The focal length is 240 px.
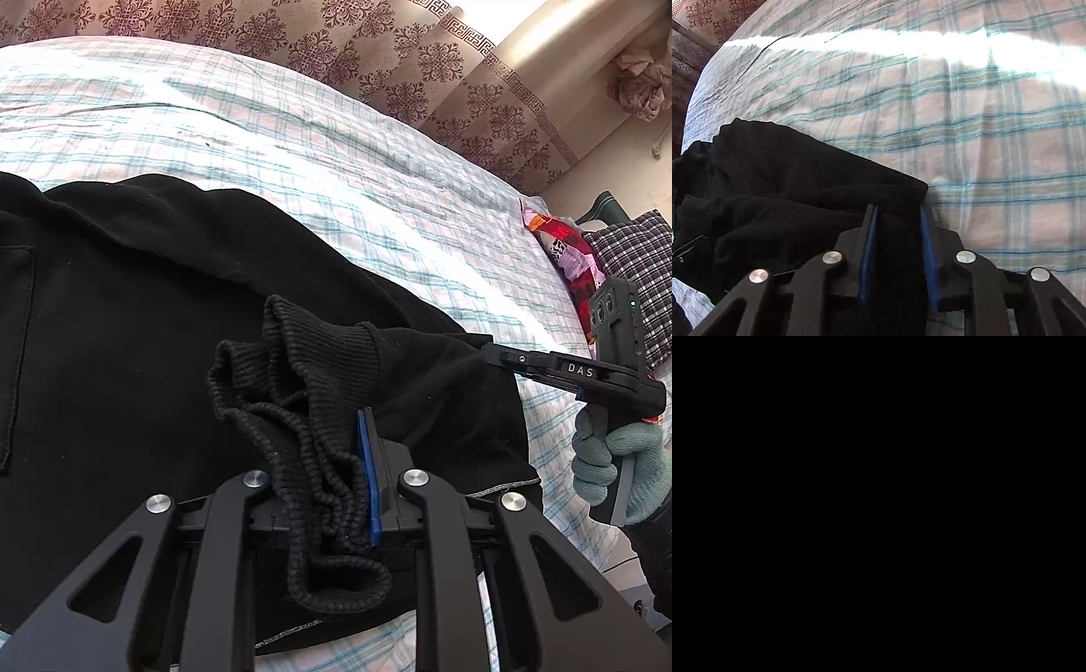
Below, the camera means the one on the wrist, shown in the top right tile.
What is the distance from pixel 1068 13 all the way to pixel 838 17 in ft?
0.798

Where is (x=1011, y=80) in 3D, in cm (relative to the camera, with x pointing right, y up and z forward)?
(7.2, 4.7, 11.3)

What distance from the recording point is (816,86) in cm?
22.6

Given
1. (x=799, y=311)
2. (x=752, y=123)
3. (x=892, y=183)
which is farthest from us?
(x=752, y=123)

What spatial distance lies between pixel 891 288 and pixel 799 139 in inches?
5.45

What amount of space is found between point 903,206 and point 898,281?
0.126 ft

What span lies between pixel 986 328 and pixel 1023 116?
10.0cm

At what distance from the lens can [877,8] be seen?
208 millimetres

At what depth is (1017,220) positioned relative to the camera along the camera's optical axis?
0.323 ft

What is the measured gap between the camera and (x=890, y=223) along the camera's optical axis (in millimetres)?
118

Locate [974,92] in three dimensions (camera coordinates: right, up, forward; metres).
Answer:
(0.054, 0.042, 0.126)

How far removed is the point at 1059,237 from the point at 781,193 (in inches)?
7.01

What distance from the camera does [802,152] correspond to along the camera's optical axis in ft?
0.602

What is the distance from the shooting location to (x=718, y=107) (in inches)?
17.17

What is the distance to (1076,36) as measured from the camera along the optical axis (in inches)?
3.50

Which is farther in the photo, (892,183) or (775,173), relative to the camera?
(775,173)

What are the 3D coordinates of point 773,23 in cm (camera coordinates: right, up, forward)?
(-19.0, 24.6, 34.5)

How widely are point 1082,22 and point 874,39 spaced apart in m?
0.168

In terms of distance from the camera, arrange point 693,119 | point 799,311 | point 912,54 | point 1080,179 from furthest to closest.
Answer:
point 693,119, point 912,54, point 1080,179, point 799,311

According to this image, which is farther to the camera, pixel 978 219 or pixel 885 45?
pixel 885 45

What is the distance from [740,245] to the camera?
0.514 feet

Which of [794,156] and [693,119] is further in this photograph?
[693,119]

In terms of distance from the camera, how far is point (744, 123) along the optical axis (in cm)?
24.4
